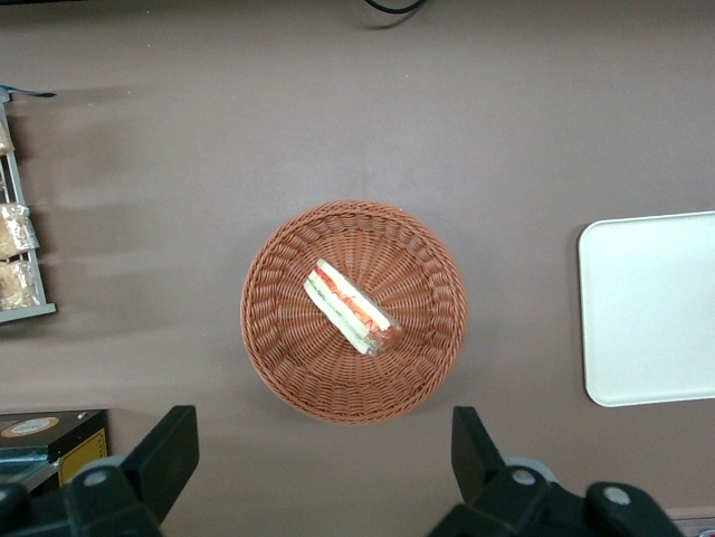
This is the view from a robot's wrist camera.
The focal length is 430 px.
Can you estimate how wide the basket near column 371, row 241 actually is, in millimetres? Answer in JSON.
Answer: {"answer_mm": 291}
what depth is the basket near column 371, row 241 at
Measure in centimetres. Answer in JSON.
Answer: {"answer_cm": 59.7}
